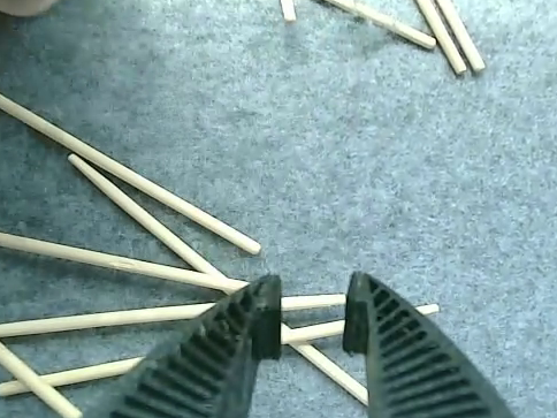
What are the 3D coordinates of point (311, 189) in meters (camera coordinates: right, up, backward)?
(0.016, 0.009, -0.248)

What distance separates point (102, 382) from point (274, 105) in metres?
0.147

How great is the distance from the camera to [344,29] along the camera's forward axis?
261mm

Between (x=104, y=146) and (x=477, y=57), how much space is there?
18.8cm

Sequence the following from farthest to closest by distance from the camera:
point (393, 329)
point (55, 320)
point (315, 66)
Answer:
point (315, 66) > point (55, 320) > point (393, 329)

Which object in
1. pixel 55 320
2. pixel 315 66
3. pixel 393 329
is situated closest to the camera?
pixel 393 329

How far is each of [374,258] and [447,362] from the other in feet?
0.488

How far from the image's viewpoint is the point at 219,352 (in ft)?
0.334

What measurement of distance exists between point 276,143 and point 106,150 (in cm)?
7.8

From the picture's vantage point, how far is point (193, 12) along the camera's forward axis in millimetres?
258

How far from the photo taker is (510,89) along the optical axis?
0.262 meters

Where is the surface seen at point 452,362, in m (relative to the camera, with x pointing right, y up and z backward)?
(0.033, -0.029, -0.097)

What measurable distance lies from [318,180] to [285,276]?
0.159 ft

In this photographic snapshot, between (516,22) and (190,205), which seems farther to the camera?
(516,22)

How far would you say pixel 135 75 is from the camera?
0.825 ft

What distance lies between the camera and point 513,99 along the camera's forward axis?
0.261 meters

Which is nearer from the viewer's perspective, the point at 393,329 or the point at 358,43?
the point at 393,329

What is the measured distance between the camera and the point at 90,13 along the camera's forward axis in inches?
10.02

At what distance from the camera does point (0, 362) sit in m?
0.222

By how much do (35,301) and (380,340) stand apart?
0.592 feet

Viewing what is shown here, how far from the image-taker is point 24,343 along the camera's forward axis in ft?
0.762

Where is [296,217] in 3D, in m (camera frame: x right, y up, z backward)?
(0.008, -0.004, -0.246)
